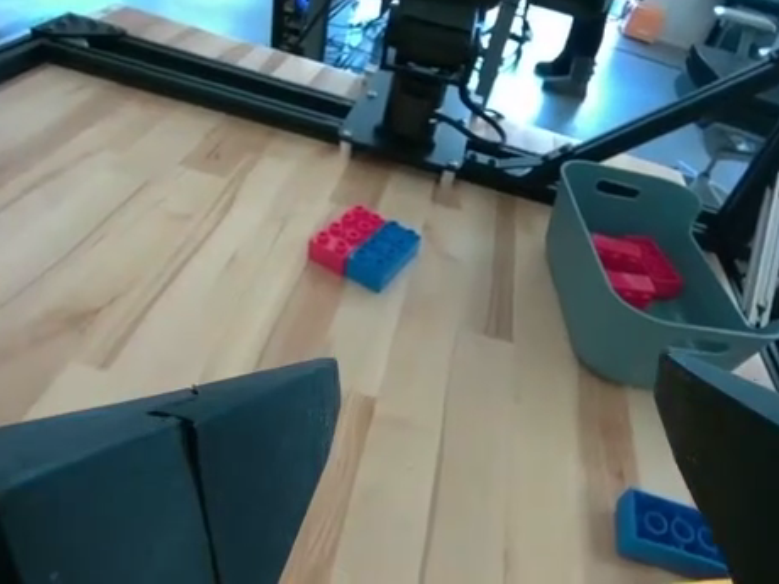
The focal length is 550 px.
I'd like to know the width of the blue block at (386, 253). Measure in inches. Approx. 1.3 in.
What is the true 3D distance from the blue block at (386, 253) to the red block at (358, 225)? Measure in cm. Approx. 3.7 cm.
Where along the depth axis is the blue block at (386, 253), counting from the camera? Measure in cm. Approx. 41.9 cm.
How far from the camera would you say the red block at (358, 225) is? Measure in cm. Approx. 43.4 cm.
